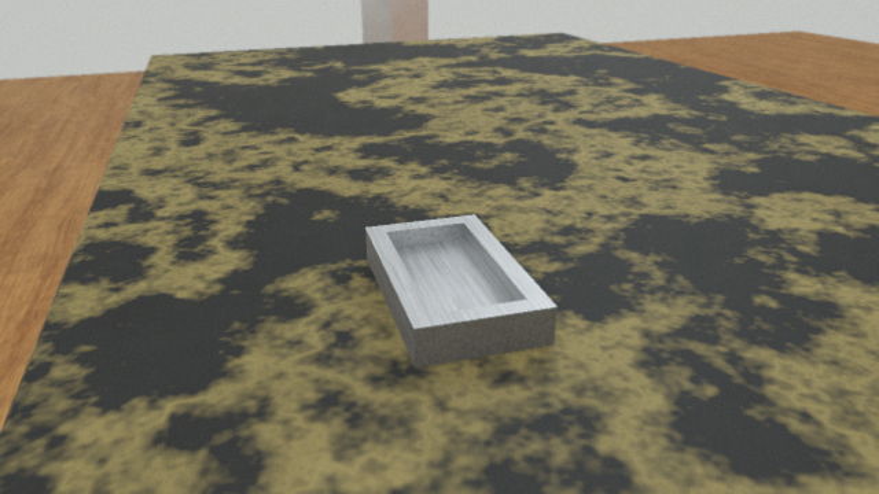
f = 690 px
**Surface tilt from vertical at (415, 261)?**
90°.

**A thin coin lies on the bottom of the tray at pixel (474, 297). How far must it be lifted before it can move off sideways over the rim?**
0.008 m.

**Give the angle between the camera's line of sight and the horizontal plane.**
24°.

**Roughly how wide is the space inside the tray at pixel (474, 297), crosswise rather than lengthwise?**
0.036 m.

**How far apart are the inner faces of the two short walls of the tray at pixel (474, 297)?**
0.076 m.

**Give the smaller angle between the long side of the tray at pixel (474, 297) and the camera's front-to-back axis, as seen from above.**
16°.

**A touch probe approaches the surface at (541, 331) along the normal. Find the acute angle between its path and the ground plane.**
0°.

